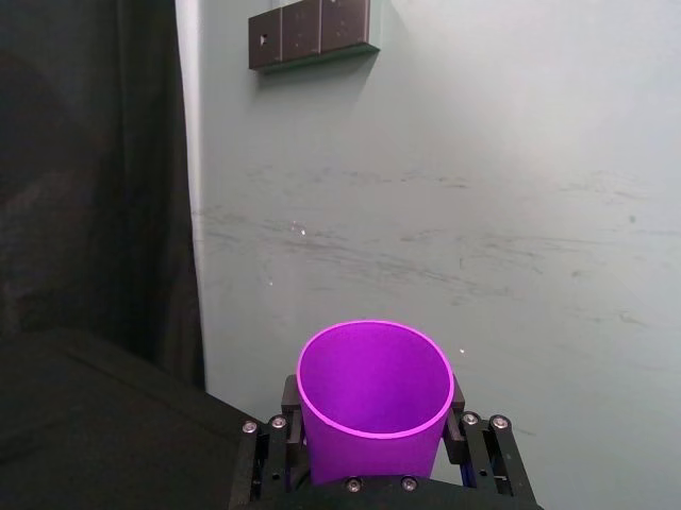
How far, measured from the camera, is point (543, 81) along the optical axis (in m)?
0.506

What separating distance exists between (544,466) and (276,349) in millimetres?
521

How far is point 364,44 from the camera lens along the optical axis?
616mm

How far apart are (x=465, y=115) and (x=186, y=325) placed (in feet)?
2.424

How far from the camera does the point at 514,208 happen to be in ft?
1.783

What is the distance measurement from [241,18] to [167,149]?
0.981 ft

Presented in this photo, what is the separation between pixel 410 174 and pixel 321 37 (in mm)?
258

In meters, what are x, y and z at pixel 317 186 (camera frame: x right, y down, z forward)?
(-0.040, -0.124, 0.750)

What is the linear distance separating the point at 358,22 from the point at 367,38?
28 millimetres

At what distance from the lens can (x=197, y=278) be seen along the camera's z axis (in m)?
0.996

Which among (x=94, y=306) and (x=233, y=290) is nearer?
(x=94, y=306)

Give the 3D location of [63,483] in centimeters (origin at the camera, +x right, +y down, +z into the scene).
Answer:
(-24.7, 20.4, 37.1)

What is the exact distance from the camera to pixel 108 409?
1.623ft

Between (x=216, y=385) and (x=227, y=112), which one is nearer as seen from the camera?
(x=227, y=112)

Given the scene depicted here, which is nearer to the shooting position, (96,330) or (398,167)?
(398,167)

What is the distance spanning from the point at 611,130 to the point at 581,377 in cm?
29.8

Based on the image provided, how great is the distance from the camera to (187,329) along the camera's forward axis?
3.151ft

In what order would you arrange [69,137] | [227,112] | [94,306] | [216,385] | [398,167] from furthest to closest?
[216,385] → [227,112] → [94,306] → [69,137] → [398,167]

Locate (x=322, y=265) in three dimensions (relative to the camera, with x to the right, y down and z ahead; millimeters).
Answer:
(-31, 17, 762)

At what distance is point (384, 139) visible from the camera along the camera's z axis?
652 millimetres

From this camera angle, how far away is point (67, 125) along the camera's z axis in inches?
28.37

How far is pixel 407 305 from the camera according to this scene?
0.662 m

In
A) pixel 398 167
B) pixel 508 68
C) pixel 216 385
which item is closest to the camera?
pixel 508 68
